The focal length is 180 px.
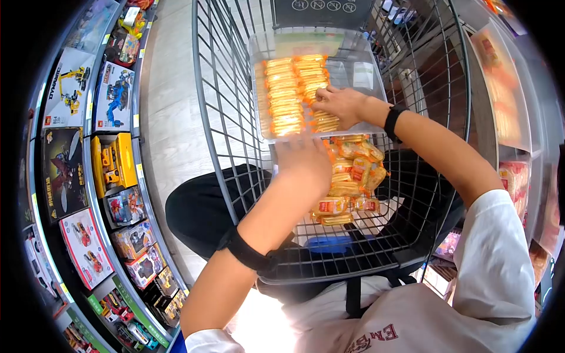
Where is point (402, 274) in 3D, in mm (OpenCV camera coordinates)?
(286, 240, 383)

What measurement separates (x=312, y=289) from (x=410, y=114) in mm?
410

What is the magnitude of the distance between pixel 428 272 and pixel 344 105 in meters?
0.801

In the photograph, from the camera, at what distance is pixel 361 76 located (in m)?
0.487

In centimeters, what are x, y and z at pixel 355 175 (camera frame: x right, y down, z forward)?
(15.4, -2.5, 45.2)

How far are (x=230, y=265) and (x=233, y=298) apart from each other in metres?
0.044

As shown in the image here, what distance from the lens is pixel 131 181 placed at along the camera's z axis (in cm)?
71.9

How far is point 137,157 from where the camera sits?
76.9cm

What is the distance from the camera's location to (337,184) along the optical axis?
0.429 metres

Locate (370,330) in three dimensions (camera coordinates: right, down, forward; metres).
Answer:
(0.103, 0.200, 0.172)

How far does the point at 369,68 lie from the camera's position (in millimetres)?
470

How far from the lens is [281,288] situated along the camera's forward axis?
1.186 feet

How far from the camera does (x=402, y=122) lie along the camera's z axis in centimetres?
25.3

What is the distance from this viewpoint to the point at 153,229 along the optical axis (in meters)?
0.874

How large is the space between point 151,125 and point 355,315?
56.71 inches

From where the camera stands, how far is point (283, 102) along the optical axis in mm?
454
